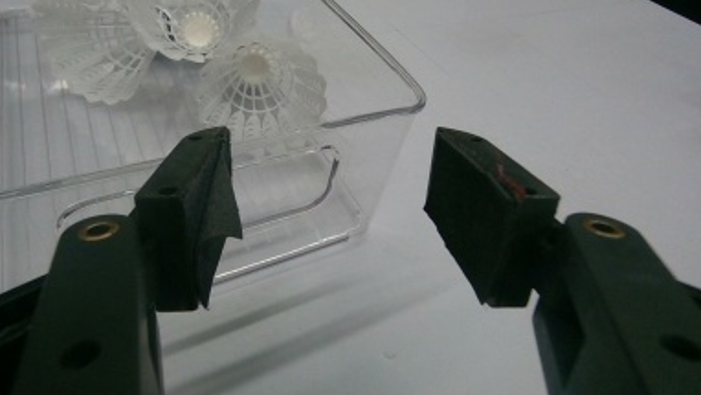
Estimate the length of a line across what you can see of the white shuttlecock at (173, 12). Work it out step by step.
True span ≈ 6.4 cm
Edge pixels: (127, 12), (255, 12)
Span in the image = 255 - 127 = 128 px
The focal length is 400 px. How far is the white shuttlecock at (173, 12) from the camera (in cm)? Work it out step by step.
Depth = focal length × true span / span in the image = 400 × 6.4 / 128 = 20.0 cm
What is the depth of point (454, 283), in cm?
18.1
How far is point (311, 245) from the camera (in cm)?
18.1
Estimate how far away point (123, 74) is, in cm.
22.6
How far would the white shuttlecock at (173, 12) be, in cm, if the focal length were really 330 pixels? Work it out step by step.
Depth = focal length × true span / span in the image = 330 × 6.4 / 128 = 16.5 cm
